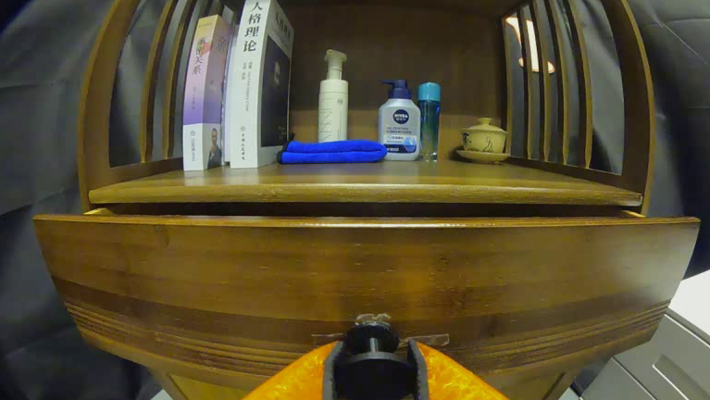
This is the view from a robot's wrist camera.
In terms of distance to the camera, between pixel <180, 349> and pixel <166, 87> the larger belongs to pixel <166, 87>.
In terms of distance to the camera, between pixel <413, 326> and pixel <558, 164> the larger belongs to pixel <558, 164>.
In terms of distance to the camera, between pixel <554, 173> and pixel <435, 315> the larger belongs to pixel <554, 173>.
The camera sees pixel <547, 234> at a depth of 130 mm.
